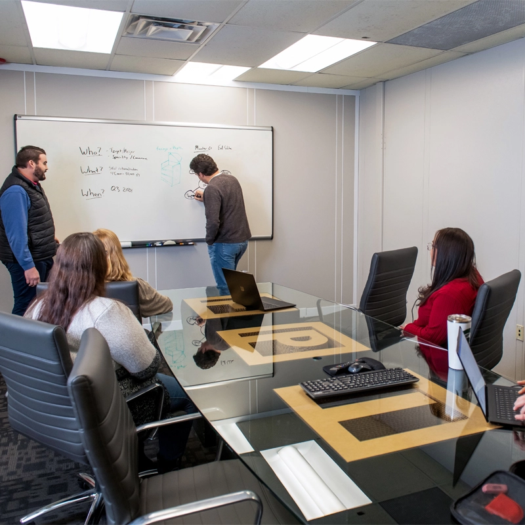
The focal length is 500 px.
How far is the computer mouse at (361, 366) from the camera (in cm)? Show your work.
Endpoints: (347, 370), (370, 366)
Actual size ≈ 8.1 cm
Apparent size = sqrt((370 - 347)^2 + (370 - 366)^2) = 23 px
Distance from the camera = focal length * actual size / apparent size = 500 * 8.1 / 23 = 176.1 cm
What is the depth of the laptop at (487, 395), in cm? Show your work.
Endpoints: (460, 329), (502, 425)
Actual size ≈ 32.0 cm
Apparent size = sqrt((502 - 460)^2 + (425 - 329)^2) = 105 px
Distance from the camera = focal length * actual size / apparent size = 500 * 32.0 / 105 = 152.4 cm
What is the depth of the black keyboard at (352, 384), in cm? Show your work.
Endpoints: (305, 392), (412, 374)
Actual size ≈ 34.8 cm
Apparent size = sqrt((412 - 305)^2 + (392 - 374)^2) = 109 px
Distance from the camera = focal length * actual size / apparent size = 500 * 34.8 / 109 = 159.6 cm
